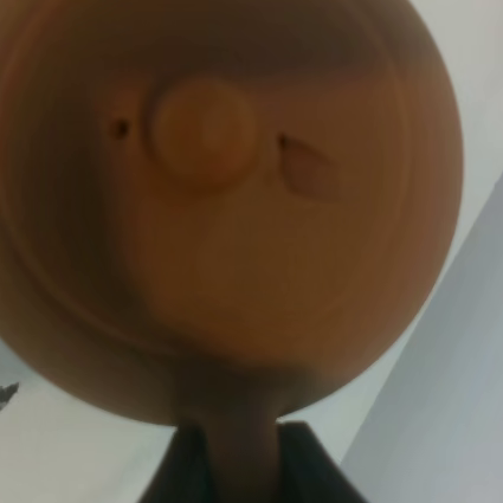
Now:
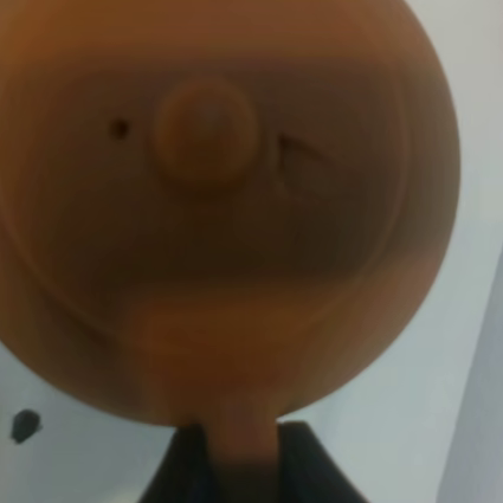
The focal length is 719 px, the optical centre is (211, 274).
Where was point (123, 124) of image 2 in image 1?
moved
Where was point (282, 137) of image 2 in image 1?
moved
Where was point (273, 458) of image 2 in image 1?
on the gripper
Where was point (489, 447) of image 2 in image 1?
out of view
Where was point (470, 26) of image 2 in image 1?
out of view
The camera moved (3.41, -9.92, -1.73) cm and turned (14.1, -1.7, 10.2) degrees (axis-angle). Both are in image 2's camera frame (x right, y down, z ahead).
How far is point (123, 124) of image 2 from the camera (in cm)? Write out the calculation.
In image 1: it moved, so can't triangulate
Estimated depth ≈ 13.7 cm
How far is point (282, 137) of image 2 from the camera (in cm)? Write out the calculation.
In image 1: it moved, so can't triangulate
Estimated depth ≈ 13.7 cm
